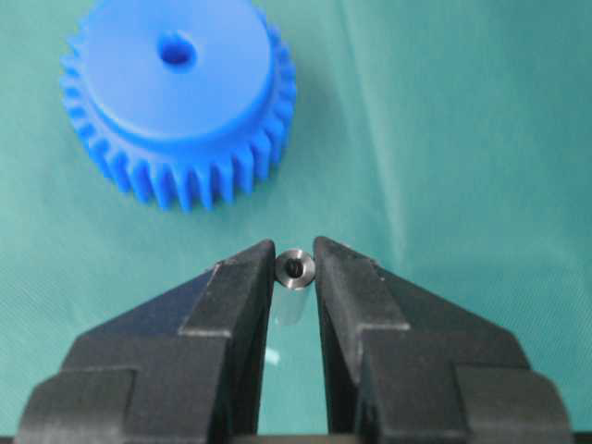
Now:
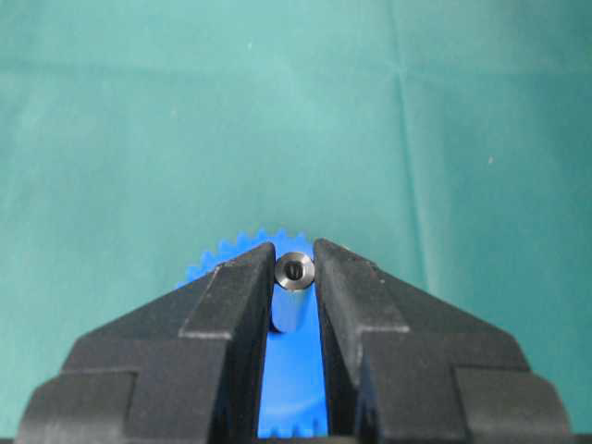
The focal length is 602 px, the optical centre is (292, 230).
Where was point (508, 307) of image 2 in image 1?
[427, 53]
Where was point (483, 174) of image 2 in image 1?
out of view
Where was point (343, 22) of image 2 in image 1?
out of view
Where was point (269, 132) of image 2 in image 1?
out of view
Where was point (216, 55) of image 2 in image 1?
out of view
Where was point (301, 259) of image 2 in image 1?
moved
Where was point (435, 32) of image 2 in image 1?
out of view
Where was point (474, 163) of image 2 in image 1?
out of view
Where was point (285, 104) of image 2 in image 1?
out of view
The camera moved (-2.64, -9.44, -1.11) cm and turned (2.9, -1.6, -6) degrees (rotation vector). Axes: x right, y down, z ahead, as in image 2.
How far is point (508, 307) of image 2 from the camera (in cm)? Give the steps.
In image 1: (427, 53)
Lens distortion: small
Without the rotation = (427, 53) rotated by (-2.9, 1.6, 6) degrees = (459, 100)
Parallax in y = 100 − 307 = -207 px
Pixels from centre = 100 − 230 = -130 px
Depth = (focal length × move down − pixels from centre × move ahead) / parallax = (602 × (-9.44) − (-130) × (-1.11)) / (-207) = (-5682.88 − 144.3) / (-207) = -5827.18 / (-207) = 28.2 cm
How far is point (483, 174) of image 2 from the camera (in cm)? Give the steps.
In image 1: out of view, so can't triangulate
Depth ≈ 30.6 cm
